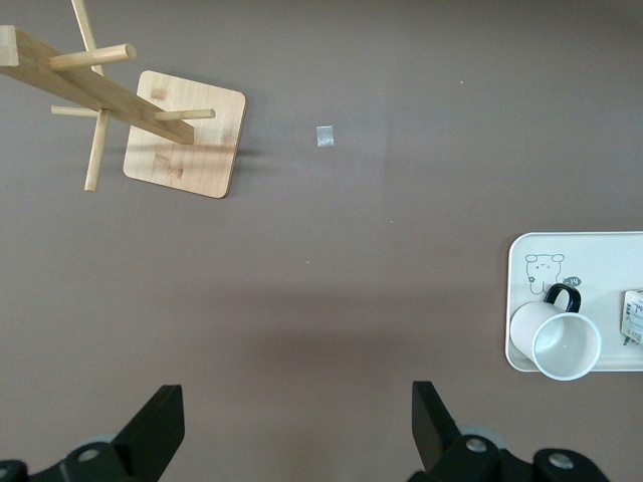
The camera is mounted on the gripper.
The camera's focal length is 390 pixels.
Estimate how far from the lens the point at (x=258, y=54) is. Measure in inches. roughly 22.5 inches
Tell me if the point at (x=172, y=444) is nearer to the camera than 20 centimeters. yes
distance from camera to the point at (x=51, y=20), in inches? roughly 22.5 inches
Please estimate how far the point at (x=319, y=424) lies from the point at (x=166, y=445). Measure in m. roughly 0.539 meters
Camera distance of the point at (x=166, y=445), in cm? roughly 13.5 centimeters
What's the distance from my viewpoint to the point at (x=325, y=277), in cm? roughly 60.2 centimeters
